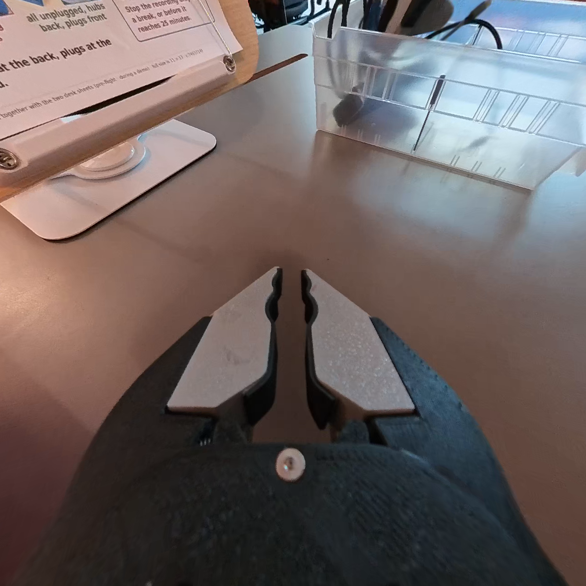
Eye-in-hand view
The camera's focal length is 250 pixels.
What's the distance to pixel (365, 193) from the camera position? Answer in a sentence.
I'd say 0.268 metres.
How far from the camera would you say pixel (328, 41) is? Answer in a sentence.
I'd estimate 0.252 metres.
Give me the depth of pixel (131, 236). Tell me briefly.
Estimated at 0.237 metres.
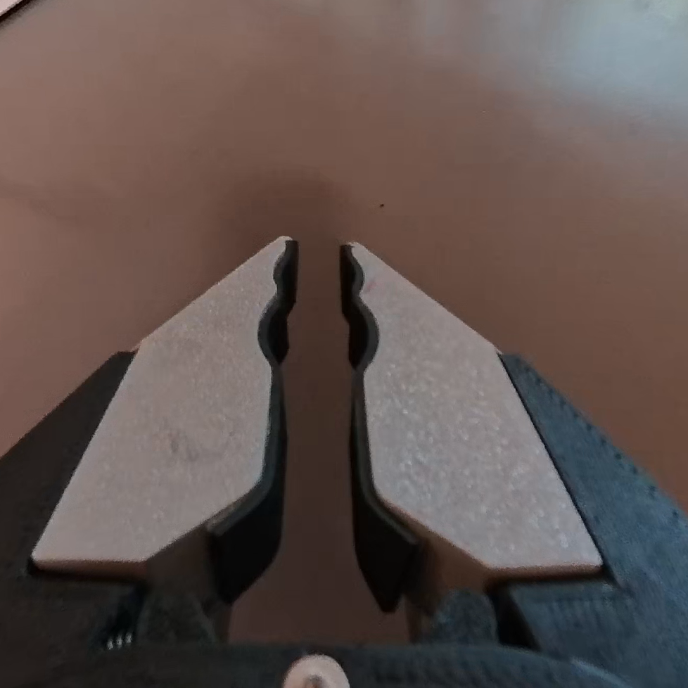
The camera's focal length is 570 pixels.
What's the distance to pixel (122, 262) from the camera position? Answer in a sentence.
I'd say 0.198 metres.
How far from the camera would you say pixel (105, 32) is? Answer in a sentence.
I'd estimate 0.250 metres.
Give me the depth of pixel (264, 547). Tell me briefly.
Estimated at 0.078 metres.
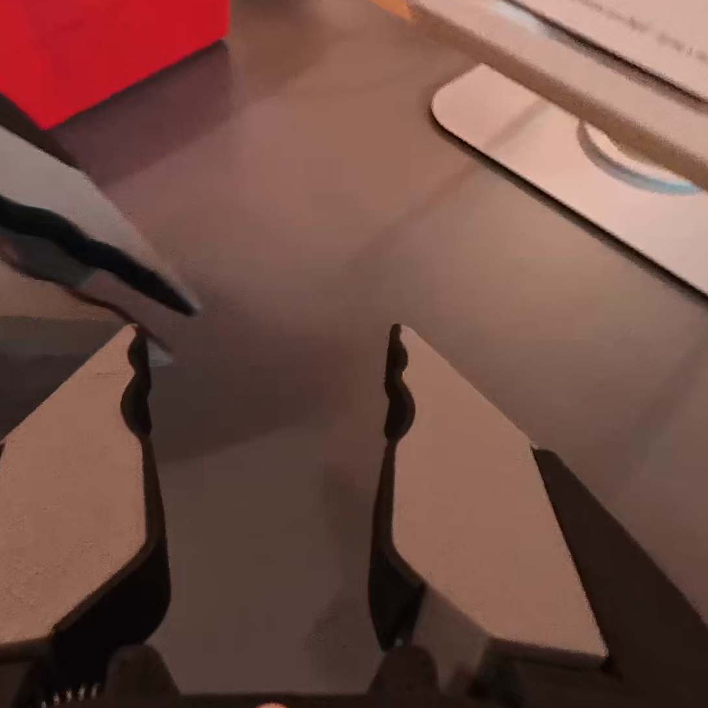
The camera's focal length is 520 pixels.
What's the distance to pixel (236, 630) from the camera position? Answer in a sentence.
I'd say 0.176 metres.
How far from the camera would you say pixel (593, 557) is? Answer in a sentence.
I'd estimate 0.078 metres.
Give me the depth of pixel (342, 622). Tell me briefly.
Estimated at 0.183 metres.
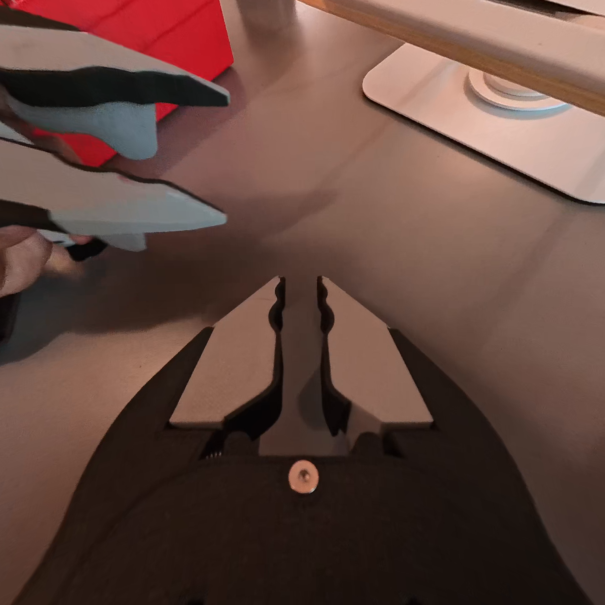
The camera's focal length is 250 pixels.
What's the distance to pixel (567, 253) from the camera position? Answer in a sentence.
I'd say 0.155 metres.
How far from the camera would you say pixel (435, 549) is? Answer in a sentence.
I'd estimate 0.041 metres.
Give me the depth of pixel (540, 291). Tell me briefly.
Estimated at 0.150 metres.
